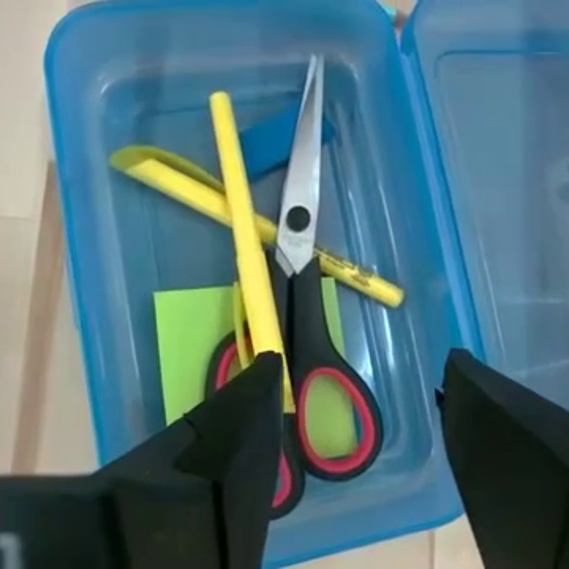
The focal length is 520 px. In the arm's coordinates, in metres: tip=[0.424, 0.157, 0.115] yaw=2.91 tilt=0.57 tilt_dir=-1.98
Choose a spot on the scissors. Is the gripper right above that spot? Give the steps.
Scissors: pixel (316, 362)
Going straight down, the gripper lands at: (313, 383)
Gap right in the picture ≈ 0.001 m
Gap up in the picture ≈ 0.008 m
Picture right, in the arm's axes = (cos(yaw), sin(yaw)) = (cos(2.91), sin(2.91)) = (-0.973, 0.230)
Picture up, in the arm's axes = (-sin(yaw), cos(yaw)) = (-0.230, -0.973)
Move = gap right * picture right + gap up * picture up = 0.001 * (-0.973, 0.230) + 0.008 * (-0.230, -0.973) = (-0.003, -0.008) m
Target = tip + move = (0.424, 0.157) + (-0.003, -0.008) = (0.421, 0.149) m
Distance to move = sqrt((-0.003)^2 + (-0.008)^2) = 0.009 m
Lined up (within 0.02 m)? 0.009 < 0.02, so yes
